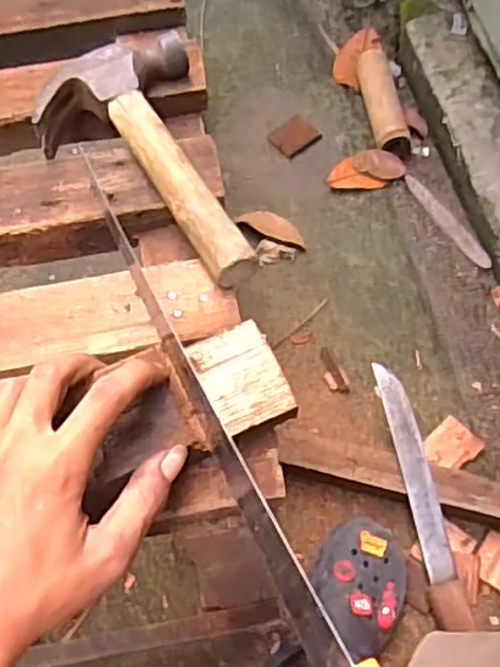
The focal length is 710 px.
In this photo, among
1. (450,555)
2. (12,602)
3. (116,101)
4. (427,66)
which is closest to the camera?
(12,602)

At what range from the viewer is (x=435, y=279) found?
97.5cm

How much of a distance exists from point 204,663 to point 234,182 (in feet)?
2.15

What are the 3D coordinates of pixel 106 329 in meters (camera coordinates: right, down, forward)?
(-0.088, -0.002, 0.433)

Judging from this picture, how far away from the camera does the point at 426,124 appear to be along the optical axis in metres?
1.10

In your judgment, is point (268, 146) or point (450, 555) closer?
point (450, 555)

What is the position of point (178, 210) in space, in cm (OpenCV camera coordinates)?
(-4.5, -7.8, 45.3)

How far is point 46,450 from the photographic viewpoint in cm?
31.4

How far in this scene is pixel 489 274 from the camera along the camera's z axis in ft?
3.17

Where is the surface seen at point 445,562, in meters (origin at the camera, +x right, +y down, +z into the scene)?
(0.204, 0.239, 0.739)

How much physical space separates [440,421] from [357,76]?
590 millimetres

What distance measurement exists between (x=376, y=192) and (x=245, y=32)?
15.77 inches

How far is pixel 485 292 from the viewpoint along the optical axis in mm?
959

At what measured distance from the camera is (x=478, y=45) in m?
1.06

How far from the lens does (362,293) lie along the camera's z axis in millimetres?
960

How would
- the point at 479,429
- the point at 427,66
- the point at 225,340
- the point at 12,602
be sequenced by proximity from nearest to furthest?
the point at 12,602
the point at 225,340
the point at 479,429
the point at 427,66

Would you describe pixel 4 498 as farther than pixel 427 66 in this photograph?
No

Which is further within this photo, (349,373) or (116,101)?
(349,373)

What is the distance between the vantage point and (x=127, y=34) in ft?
1.96

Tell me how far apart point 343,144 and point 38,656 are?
79.8 centimetres

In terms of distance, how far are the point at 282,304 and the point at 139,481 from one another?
627 mm

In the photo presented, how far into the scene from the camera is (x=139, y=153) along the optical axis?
48.0 cm

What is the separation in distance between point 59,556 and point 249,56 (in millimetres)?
1049
